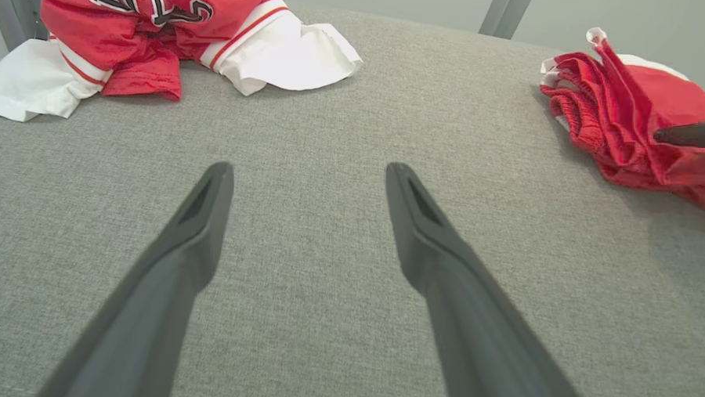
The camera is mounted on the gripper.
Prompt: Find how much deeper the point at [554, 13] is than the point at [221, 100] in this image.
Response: approx. 510 mm

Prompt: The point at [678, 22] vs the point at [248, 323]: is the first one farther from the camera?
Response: yep

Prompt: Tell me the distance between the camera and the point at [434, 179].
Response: approx. 276 mm

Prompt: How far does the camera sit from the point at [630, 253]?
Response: approx. 275 mm

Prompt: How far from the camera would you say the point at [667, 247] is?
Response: approx. 286 mm

